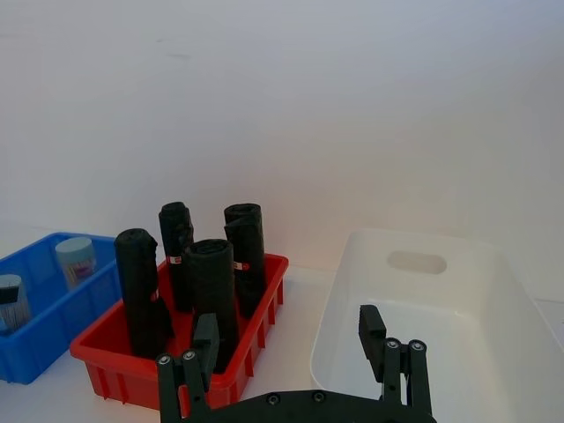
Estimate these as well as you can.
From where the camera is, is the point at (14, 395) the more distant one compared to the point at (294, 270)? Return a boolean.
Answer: false
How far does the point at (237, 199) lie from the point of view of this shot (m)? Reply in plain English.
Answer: I'd estimate 0.616 meters.
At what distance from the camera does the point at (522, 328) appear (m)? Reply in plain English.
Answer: I'd estimate 0.352 meters.
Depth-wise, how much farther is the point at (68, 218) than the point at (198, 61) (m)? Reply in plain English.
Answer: 0.224 meters more distance.
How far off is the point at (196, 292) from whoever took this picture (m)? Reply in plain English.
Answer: About 0.354 meters from the camera.
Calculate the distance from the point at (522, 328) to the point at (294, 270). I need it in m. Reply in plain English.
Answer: Looks like 0.347 meters.
